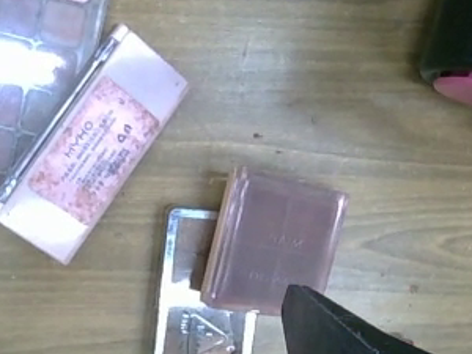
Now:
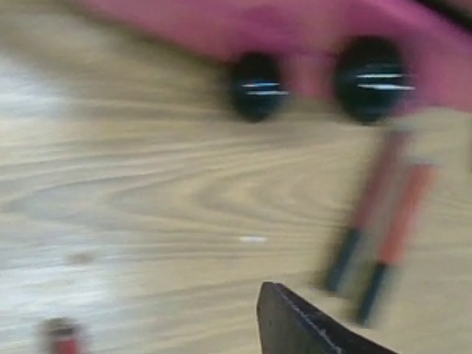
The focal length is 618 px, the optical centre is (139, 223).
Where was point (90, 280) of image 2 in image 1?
[423, 306]
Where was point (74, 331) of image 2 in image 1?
[404, 344]
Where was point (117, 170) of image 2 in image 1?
[453, 221]
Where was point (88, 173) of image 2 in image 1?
[430, 222]
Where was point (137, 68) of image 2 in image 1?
out of view
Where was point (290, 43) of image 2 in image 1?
out of view
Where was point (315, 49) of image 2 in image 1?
out of view
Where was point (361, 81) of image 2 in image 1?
out of view
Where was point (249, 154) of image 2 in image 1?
out of view
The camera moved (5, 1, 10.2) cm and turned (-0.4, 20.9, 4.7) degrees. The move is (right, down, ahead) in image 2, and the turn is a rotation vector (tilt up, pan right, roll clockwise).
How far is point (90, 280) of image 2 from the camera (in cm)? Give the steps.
Same point in image 1: (423, 306)
Lens distortion: small
Without the rotation = (423, 306) rotated by (0.4, -20.9, -4.7) degrees = (185, 282)
Disparity in x = 185 - 90 = 95 px
Pixels from centre = 185 - 139 = 46 px
Depth = (focal length * move right - pixels from centre * move ahead) / disparity = (618 * 5 - 46 * 10.2) / 95 = (3090 - 469.2) / 95 = 2620.8 / 95 = 27.6 cm
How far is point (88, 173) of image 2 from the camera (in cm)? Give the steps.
Same point in image 1: (430, 222)
Lens distortion: small
Without the rotation = (430, 222) rotated by (0.4, -20.9, -4.7) degrees = (185, 205)
Disparity in x = 185 - 88 = 97 px
Pixels from centre = 185 - 139 = 46 px
Depth = (focal length * move right - pixels from centre * move ahead) / disparity = (618 * 5 - 46 * 10.2) / 97 = (3090 - 469.2) / 97 = 2620.8 / 97 = 27.0 cm
